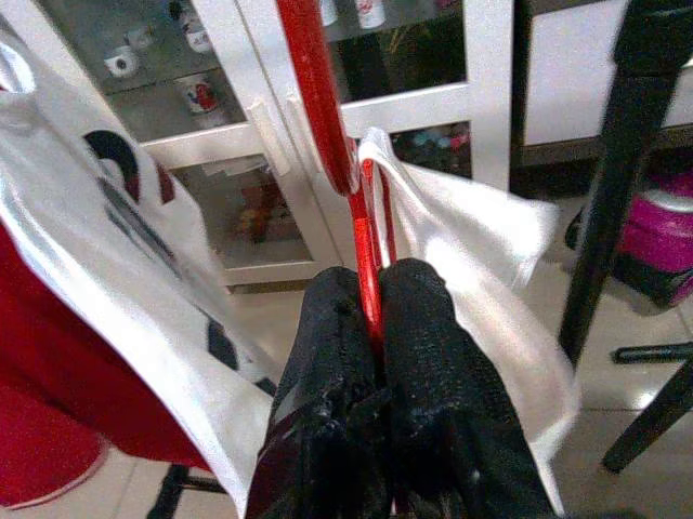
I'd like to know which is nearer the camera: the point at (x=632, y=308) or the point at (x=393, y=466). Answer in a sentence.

Checking the point at (x=632, y=308) against the point at (x=393, y=466), the one with less depth is the point at (x=393, y=466).

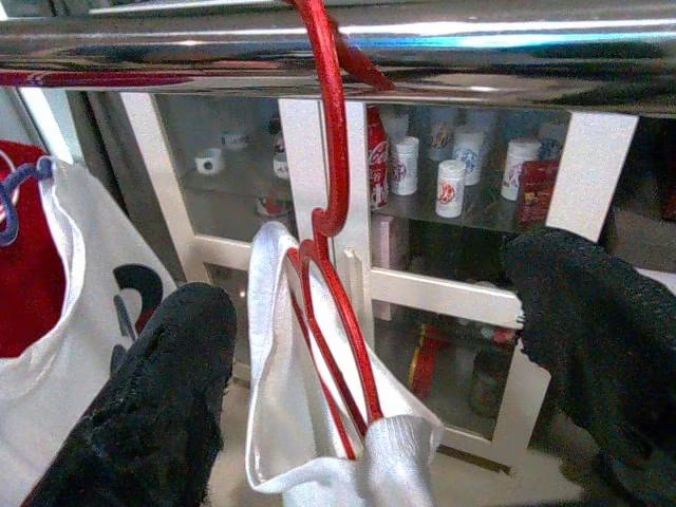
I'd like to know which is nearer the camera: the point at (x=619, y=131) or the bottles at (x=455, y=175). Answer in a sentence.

Checking the point at (x=619, y=131) against the bottles at (x=455, y=175), the one with less depth is the point at (x=619, y=131).

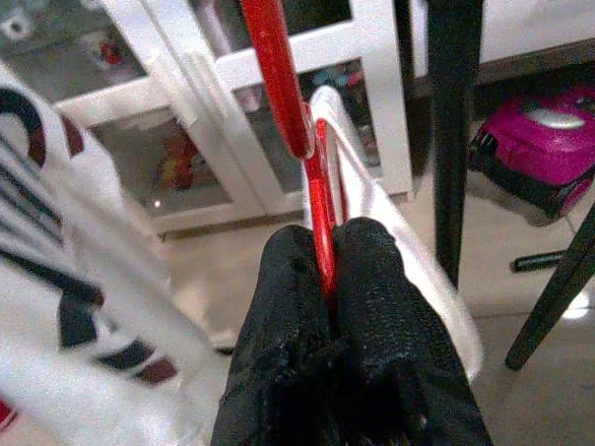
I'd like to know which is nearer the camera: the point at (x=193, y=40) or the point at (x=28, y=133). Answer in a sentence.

Checking the point at (x=193, y=40) against the point at (x=28, y=133), the one with less depth is the point at (x=28, y=133).

